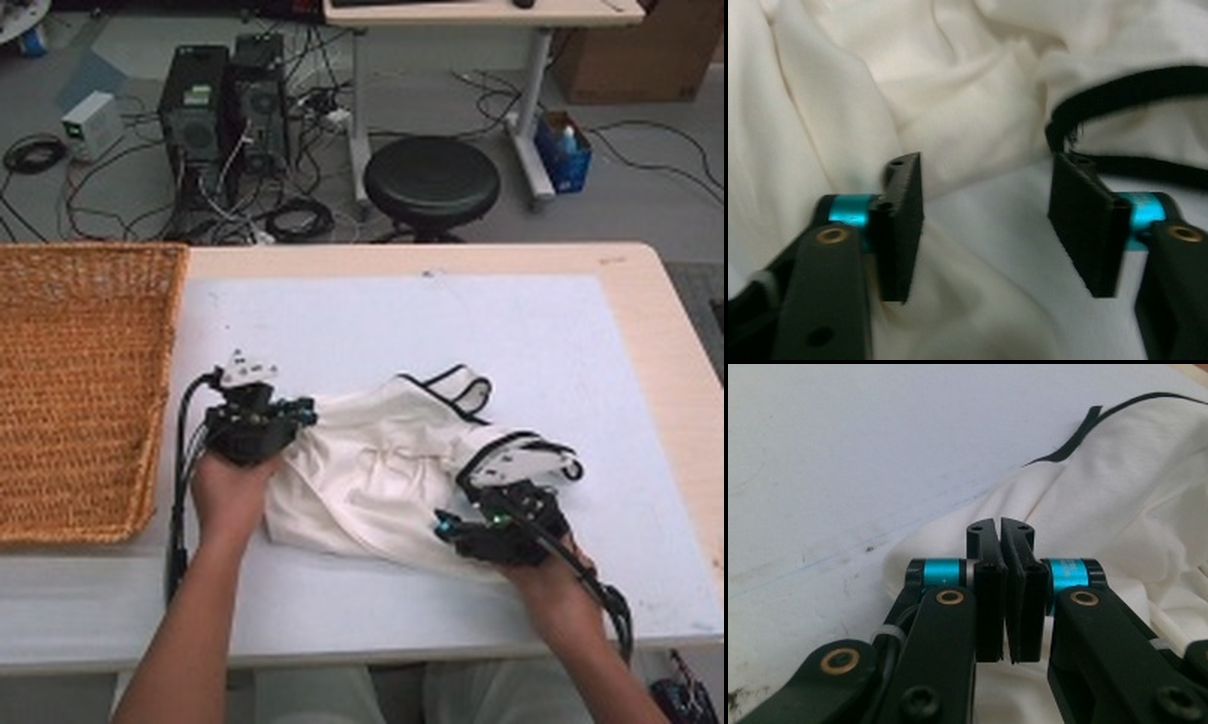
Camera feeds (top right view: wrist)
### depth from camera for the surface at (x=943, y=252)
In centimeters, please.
I'd say 9.2 centimeters.

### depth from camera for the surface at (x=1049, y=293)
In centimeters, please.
I'd say 10.1 centimeters.

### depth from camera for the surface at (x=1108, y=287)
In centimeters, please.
I'd say 7.5 centimeters.

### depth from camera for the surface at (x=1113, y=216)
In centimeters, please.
I'd say 6.9 centimeters.

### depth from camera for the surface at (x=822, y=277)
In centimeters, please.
I'd say 5.4 centimeters.

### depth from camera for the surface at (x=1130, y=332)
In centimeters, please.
I'd say 9.6 centimeters.

